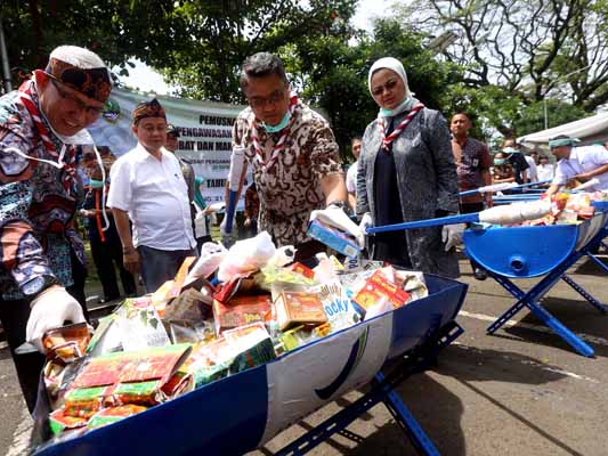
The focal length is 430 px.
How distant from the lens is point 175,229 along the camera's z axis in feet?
8.92

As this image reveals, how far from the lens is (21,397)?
2.78 metres

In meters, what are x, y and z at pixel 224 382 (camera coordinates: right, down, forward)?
(-0.16, 0.31, 0.85)

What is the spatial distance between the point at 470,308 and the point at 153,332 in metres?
3.55

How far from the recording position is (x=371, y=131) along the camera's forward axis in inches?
112

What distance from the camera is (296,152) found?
2039 mm

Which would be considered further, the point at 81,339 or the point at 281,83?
the point at 281,83

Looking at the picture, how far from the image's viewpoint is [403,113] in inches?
103

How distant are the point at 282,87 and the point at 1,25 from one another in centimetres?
461

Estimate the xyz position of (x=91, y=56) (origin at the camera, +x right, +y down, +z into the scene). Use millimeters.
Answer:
(-645, -522, 1284)

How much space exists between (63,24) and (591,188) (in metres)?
7.38

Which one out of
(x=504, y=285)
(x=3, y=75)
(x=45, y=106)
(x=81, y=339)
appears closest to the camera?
(x=81, y=339)

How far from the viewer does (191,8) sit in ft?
24.7

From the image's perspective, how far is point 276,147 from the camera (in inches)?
81.7

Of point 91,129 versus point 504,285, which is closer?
point 504,285

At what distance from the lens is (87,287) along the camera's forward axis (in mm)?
6239

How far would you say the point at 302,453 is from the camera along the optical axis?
1.34 meters

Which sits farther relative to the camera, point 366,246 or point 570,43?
point 570,43

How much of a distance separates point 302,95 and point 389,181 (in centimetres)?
672

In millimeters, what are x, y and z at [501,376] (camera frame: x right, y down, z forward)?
(1200, 907, 2663)

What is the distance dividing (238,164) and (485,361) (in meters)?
2.07

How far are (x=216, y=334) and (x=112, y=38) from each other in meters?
6.69

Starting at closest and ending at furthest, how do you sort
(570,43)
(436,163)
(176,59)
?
(436,163) < (176,59) < (570,43)
